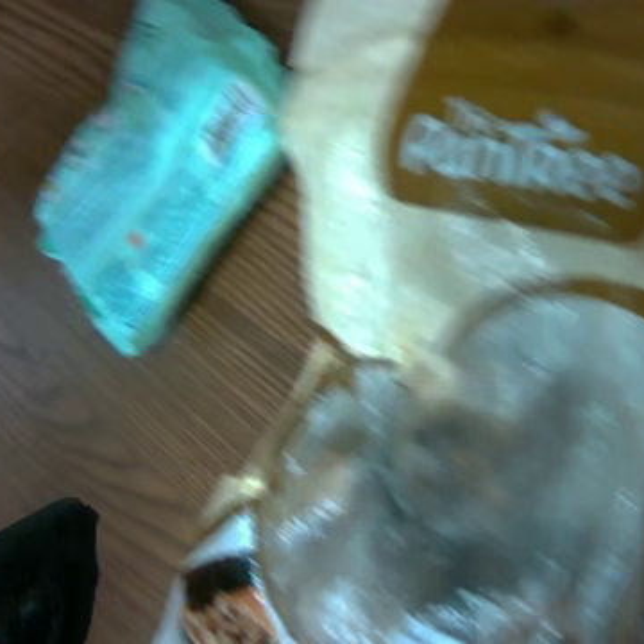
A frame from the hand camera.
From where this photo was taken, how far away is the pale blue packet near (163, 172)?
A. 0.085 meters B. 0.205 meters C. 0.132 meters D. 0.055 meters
B

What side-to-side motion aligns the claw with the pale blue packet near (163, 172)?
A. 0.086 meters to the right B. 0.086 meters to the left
B

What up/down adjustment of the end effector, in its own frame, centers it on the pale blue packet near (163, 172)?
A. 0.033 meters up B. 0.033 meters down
A

